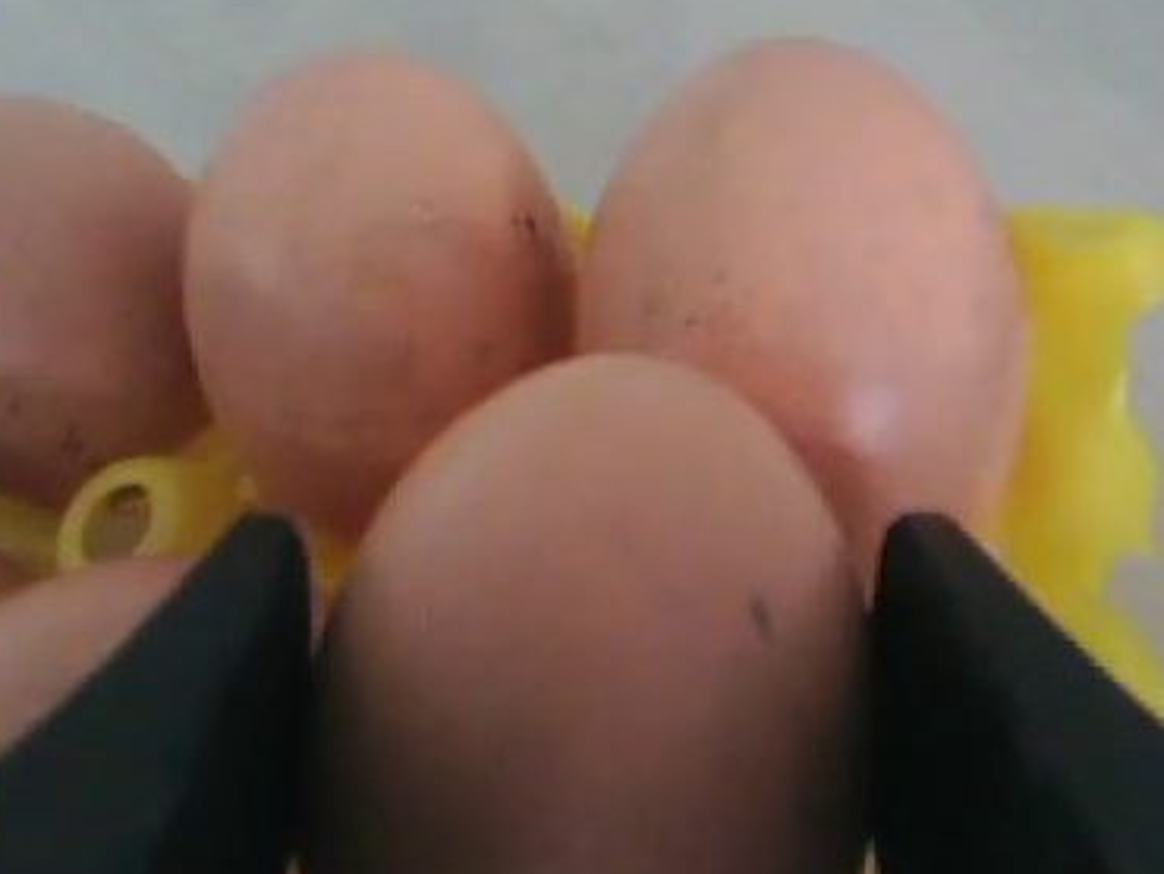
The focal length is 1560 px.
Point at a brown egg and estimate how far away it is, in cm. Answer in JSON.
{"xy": [586, 790], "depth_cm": 9.7}
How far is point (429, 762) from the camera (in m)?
0.100
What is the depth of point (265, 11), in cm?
28.0
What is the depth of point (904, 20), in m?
0.228
